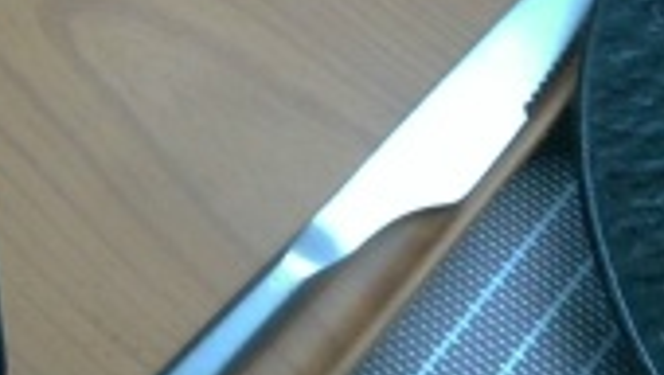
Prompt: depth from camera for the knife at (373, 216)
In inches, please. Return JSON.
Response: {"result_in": 7.2}

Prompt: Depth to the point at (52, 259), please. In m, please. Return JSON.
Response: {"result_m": 0.187}

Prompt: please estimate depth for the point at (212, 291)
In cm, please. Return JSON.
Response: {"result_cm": 18.3}

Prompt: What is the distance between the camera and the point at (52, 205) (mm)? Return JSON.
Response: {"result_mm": 192}

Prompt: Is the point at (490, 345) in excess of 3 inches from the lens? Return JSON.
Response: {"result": true}

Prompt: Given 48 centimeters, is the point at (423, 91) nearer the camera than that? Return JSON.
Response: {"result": true}

